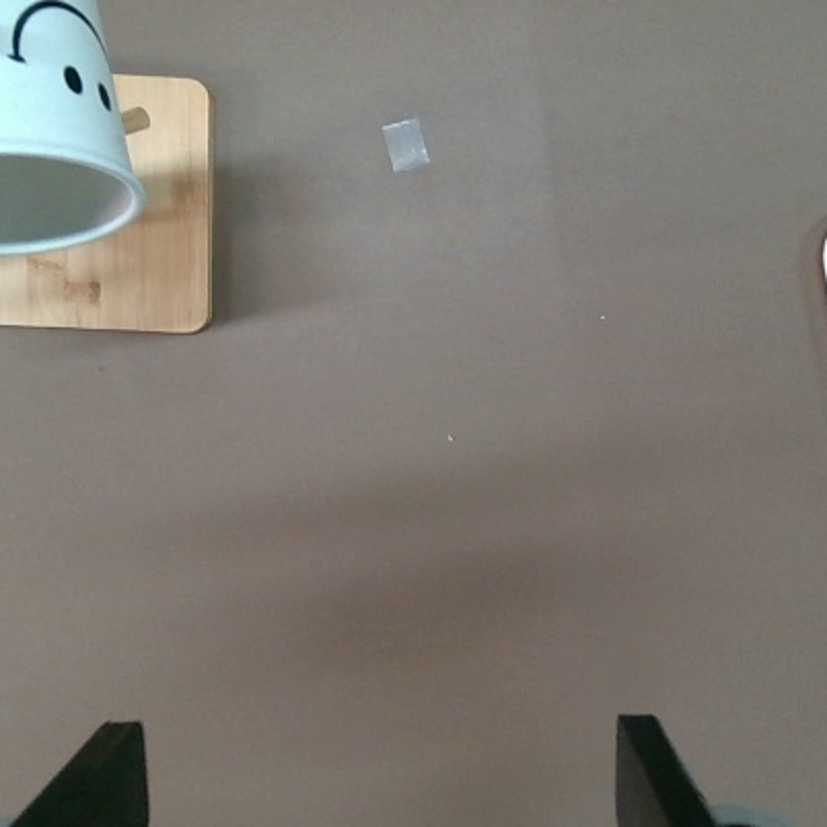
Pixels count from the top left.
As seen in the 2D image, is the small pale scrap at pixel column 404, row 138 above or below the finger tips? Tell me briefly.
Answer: In the 2D image, the small pale scrap at pixel column 404, row 138 is above the finger tips.
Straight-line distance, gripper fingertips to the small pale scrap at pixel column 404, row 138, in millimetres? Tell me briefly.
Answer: Something like 437 mm.
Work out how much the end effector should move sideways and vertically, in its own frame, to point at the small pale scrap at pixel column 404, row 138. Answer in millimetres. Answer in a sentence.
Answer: The gripper should go 11 mm to the left and 223 mm up.
